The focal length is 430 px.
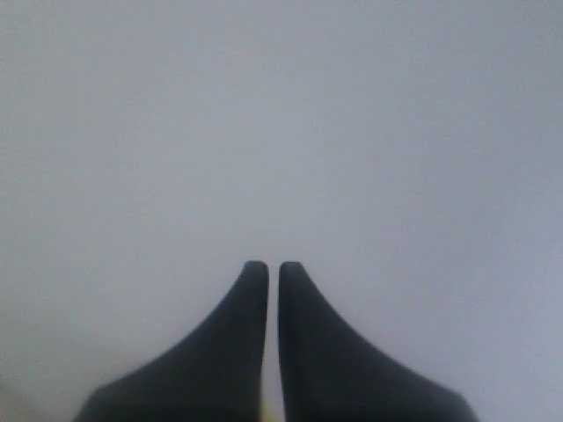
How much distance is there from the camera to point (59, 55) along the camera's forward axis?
18.73 inches

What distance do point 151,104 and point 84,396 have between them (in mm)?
341

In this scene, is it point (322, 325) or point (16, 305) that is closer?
point (322, 325)

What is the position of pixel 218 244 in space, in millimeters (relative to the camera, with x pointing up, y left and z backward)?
(-65, 74, -519)

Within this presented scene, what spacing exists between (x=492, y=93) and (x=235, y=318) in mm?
473

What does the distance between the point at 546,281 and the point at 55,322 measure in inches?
22.46

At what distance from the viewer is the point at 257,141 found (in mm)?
506

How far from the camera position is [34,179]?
1.559 feet

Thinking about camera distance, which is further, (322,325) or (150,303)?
(150,303)

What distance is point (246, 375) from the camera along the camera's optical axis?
0.06m

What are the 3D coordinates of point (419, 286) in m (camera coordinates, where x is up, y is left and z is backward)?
(-0.115, -0.169, -0.528)

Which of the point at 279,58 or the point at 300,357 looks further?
the point at 279,58

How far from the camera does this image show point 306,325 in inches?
3.27

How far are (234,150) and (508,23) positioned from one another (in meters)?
0.32

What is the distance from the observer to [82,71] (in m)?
0.48

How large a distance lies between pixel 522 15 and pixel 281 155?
292 mm

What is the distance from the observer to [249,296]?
9.3cm

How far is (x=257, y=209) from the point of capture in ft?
1.70

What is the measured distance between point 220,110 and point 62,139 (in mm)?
176

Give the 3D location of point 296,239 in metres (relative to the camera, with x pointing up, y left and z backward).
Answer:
(-0.058, -0.020, -0.519)

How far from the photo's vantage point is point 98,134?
0.49 meters
